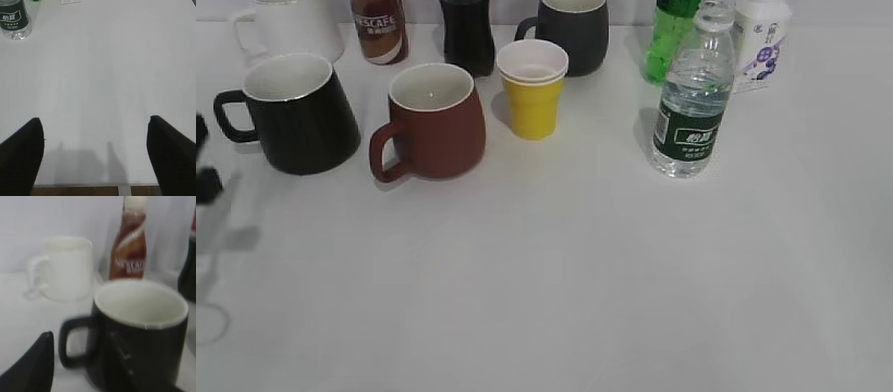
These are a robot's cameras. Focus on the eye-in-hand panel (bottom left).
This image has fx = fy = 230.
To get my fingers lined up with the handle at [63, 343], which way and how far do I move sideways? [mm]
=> 12mm to the left
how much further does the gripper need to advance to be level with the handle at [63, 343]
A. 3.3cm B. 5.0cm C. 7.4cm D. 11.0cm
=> C.
